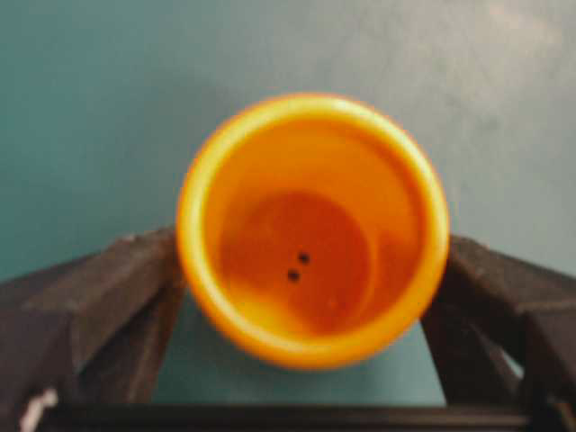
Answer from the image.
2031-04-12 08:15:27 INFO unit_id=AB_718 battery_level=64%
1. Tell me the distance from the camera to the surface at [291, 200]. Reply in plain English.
The scene depth at the surface at [291, 200] is 0.180 metres.
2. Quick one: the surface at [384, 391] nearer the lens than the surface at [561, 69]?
Yes
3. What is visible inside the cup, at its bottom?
Two small dark spots
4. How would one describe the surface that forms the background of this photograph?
A plain grey-green surface
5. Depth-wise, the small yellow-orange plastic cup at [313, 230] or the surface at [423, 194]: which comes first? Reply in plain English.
The nearer to the camera, of the small yellow-orange plastic cup at [313, 230] and the surface at [423, 194], is the surface at [423, 194].
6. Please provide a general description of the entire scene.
The photograph shows an orange cup with a lighter yellow-orange rim, seen from above, with two small dark spots visible at its bottom. Dark gripper fingers appear on either side of it. The background is a plain, slightly blurred grey-green surface.
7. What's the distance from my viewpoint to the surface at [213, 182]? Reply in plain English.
The camera is separated from the surface at [213, 182] by 0.124 metres.
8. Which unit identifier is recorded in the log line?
AB_718
